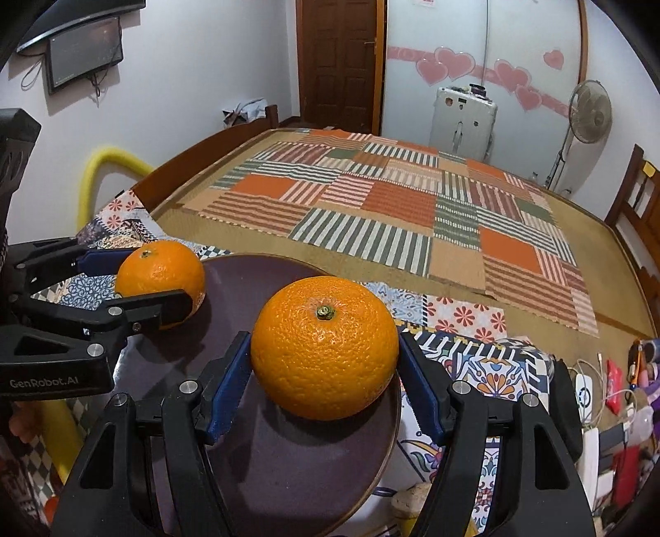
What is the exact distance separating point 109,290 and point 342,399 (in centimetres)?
25.6

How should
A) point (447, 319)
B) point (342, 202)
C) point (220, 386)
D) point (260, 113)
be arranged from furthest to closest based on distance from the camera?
point (260, 113), point (342, 202), point (447, 319), point (220, 386)

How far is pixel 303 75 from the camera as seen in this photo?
200.8 centimetres

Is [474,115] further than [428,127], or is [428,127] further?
[428,127]

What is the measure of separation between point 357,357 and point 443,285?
0.41m

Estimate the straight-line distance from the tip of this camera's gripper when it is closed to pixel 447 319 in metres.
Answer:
0.33

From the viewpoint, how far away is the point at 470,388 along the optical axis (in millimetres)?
66

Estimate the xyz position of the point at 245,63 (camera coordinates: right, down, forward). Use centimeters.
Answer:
(-60.3, -165.3, 142.7)

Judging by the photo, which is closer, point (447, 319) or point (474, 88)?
point (447, 319)

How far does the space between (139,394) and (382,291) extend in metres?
0.37

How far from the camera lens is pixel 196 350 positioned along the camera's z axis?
0.15 m

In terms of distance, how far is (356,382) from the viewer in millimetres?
84

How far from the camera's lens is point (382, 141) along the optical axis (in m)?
0.96

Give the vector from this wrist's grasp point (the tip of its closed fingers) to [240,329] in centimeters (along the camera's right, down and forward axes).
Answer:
(-5.4, 0.0, 2.9)

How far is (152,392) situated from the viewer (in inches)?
4.89

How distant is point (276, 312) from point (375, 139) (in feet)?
3.56

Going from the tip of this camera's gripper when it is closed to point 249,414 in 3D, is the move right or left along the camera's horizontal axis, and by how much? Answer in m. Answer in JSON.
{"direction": "left", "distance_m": 0.041}

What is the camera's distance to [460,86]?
47.07 inches

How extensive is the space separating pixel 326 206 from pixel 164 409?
1.936ft

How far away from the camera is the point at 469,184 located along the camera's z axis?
2.362 ft

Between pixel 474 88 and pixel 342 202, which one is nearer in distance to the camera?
pixel 342 202

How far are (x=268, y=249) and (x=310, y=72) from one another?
2447 mm

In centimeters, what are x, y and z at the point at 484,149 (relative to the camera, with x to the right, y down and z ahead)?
(94.9, -72.8, 114.3)

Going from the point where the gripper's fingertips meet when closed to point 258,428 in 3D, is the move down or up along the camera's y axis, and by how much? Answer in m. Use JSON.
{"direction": "down", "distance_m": 0.046}

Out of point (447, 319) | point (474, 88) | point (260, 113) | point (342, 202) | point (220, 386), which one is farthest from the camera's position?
point (260, 113)

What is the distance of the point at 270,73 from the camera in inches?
69.43

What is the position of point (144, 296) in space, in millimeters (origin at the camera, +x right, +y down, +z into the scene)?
(-87, 11, 102)
